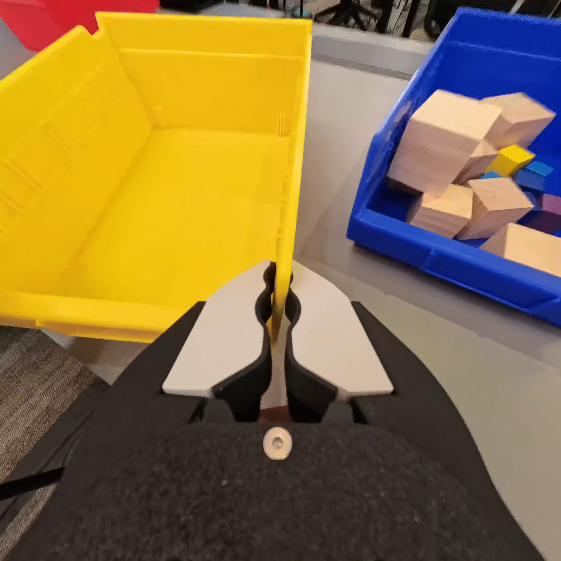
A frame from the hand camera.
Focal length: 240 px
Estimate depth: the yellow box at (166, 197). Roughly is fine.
10 in
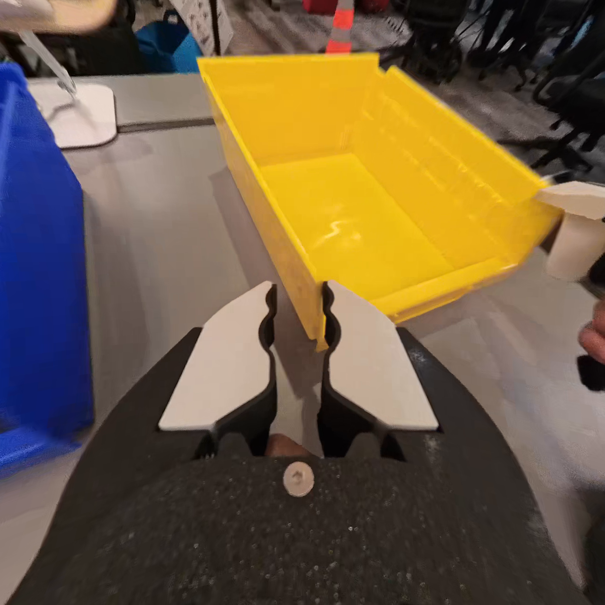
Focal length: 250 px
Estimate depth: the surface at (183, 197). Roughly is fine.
12 in
